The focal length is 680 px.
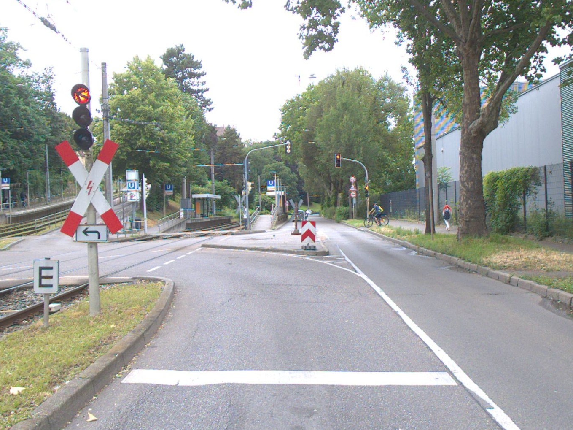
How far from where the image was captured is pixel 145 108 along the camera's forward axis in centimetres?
5960

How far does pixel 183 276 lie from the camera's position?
16271 mm

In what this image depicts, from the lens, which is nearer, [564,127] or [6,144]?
[564,127]

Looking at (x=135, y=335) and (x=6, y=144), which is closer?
(x=135, y=335)

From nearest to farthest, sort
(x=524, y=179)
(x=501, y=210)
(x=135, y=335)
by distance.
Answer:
1. (x=135, y=335)
2. (x=524, y=179)
3. (x=501, y=210)

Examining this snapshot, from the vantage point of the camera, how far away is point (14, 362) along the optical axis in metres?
6.55

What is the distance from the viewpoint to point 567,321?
31.7 feet

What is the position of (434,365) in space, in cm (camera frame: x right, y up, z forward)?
(147, -142, 671)

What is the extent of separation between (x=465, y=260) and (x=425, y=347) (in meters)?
11.8

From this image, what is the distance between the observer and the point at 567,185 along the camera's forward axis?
2304cm

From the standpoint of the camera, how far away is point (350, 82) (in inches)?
3093

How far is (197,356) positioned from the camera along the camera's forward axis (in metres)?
7.11

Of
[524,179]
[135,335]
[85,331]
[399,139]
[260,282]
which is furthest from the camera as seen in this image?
[399,139]

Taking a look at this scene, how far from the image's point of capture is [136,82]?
60631mm

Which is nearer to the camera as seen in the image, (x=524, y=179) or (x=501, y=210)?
(x=524, y=179)

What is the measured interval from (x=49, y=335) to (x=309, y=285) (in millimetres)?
6685

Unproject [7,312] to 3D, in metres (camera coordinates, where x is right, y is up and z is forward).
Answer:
(-4.94, -1.64, 12.30)

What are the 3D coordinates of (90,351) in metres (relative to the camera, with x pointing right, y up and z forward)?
(-1.88, -1.24, 6.61)

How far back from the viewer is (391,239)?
34.3 meters

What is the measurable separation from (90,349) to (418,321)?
15.5 ft

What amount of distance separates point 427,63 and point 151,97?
40523mm

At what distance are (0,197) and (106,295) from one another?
72.8 meters

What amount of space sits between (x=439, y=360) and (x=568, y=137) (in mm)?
25921
